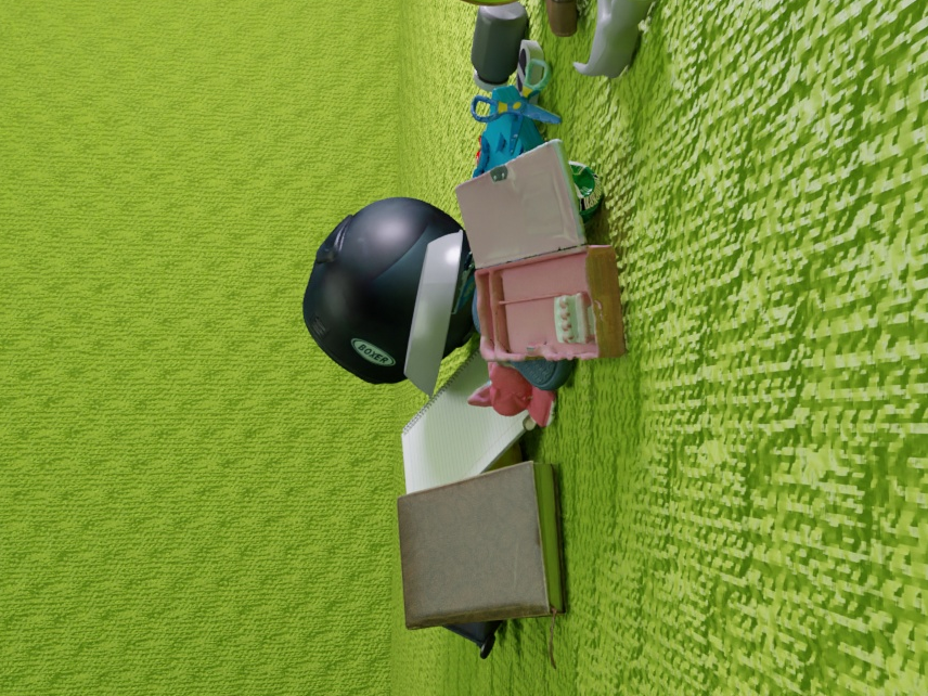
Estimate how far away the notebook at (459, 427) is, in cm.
113.5
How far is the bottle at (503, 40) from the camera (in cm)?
119.0
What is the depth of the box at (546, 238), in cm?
85.8
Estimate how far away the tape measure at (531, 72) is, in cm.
110.7
